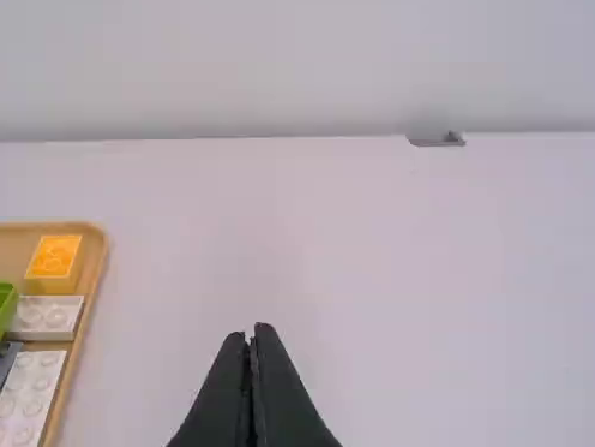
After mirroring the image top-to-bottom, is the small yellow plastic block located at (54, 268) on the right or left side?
left
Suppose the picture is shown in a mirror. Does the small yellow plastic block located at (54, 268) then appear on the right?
yes
